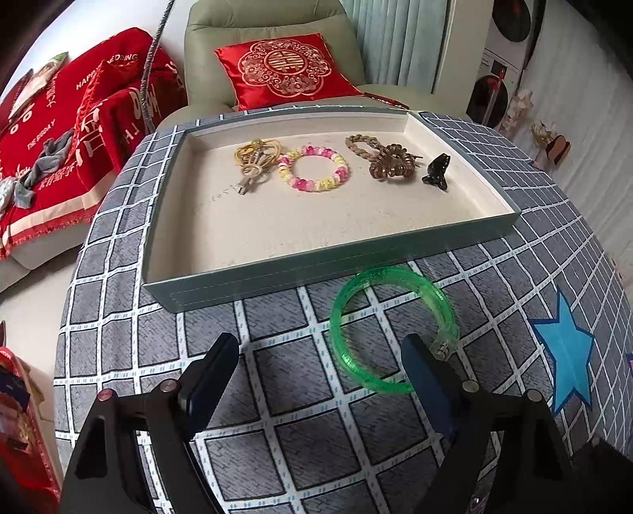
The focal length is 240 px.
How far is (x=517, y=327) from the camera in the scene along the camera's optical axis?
0.442 ft

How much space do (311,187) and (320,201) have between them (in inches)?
0.61

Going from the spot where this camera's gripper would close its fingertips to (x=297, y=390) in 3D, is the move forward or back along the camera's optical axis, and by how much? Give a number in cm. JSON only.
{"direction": "back", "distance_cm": 1.8}

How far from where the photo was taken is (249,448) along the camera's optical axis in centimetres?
9.3

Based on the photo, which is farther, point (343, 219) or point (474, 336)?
point (343, 219)

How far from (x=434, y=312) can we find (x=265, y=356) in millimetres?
104

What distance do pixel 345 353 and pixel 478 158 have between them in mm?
352

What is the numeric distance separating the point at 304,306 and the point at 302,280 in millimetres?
15

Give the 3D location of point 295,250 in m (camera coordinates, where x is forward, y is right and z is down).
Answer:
(0.160, -0.016, -0.013)

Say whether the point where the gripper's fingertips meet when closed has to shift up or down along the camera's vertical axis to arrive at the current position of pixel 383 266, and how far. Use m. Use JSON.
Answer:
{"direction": "up", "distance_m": 0.037}

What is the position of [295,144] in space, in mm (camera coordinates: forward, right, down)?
(244, -27, -140)

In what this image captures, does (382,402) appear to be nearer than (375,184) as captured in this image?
Yes

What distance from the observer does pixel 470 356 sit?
12.4 centimetres

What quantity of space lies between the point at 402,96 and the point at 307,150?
2.348 ft

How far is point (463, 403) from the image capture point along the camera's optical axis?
0.198 ft

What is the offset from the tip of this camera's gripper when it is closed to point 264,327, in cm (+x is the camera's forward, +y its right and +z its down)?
(0.1, -3.0, -0.3)

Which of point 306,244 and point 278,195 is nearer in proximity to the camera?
point 306,244

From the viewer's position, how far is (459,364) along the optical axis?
0.398 ft

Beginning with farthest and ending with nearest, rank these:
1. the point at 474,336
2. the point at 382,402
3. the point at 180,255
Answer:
the point at 180,255
the point at 474,336
the point at 382,402

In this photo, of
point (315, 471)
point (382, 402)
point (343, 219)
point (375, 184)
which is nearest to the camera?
point (315, 471)

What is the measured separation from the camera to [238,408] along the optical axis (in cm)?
10.5

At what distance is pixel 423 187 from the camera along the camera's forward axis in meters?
0.212

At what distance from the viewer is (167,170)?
0.162 meters

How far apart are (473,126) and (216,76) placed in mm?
852

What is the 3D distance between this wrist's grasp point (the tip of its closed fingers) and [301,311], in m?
0.017

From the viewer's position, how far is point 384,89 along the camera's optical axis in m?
0.711

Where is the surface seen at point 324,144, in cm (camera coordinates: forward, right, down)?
(24.6, 0.5, -14.1)
